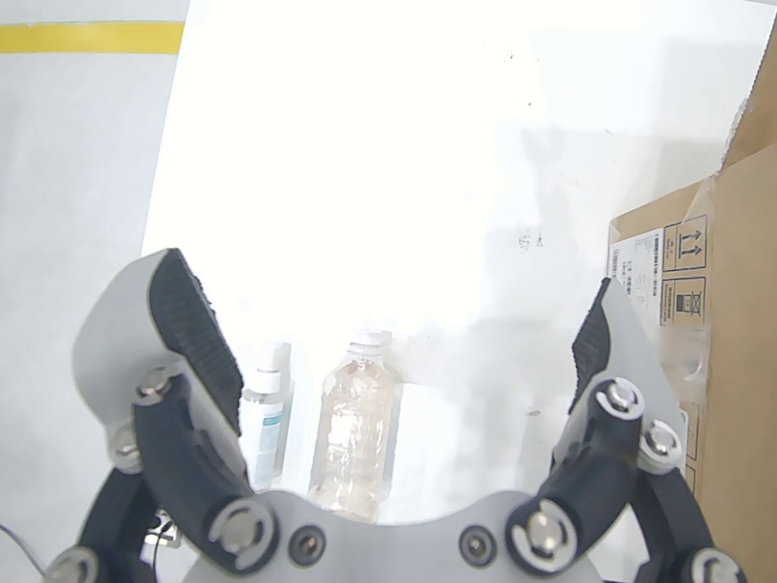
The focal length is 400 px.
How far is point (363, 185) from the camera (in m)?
0.419
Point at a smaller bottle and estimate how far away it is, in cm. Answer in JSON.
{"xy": [261, 398], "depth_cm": 38.2}
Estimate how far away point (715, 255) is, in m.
0.226
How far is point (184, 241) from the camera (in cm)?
43.2
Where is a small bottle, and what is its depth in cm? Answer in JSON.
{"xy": [357, 392], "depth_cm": 37.6}
